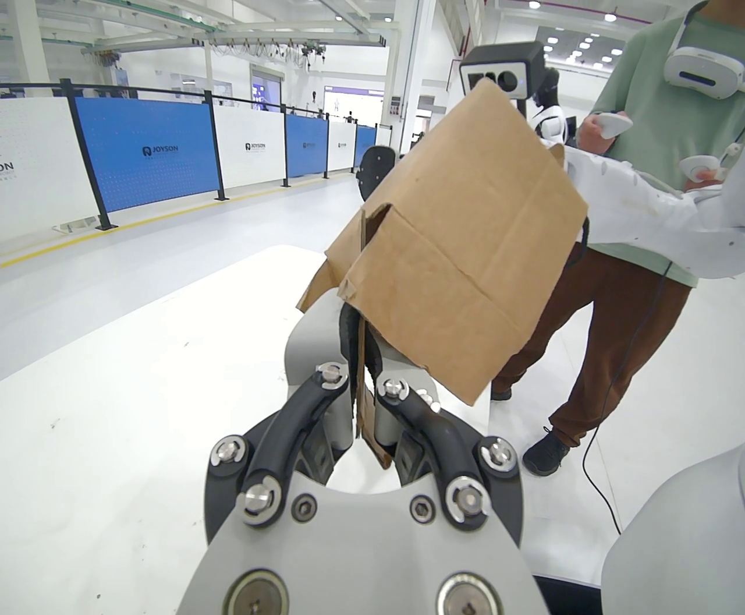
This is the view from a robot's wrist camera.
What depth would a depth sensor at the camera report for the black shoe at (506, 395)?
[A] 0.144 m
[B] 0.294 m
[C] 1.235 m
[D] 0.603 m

C

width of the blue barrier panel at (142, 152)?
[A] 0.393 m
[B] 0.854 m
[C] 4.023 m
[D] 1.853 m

B

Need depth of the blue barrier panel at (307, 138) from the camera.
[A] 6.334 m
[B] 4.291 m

B

